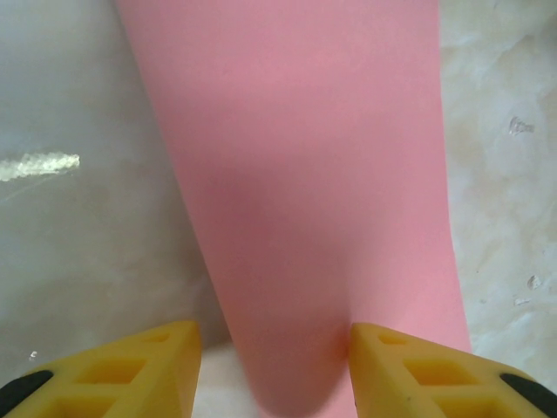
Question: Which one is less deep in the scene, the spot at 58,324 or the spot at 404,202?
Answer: The spot at 58,324.

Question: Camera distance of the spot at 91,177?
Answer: 3.2in.

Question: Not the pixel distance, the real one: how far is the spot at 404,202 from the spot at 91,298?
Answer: 3.7in.

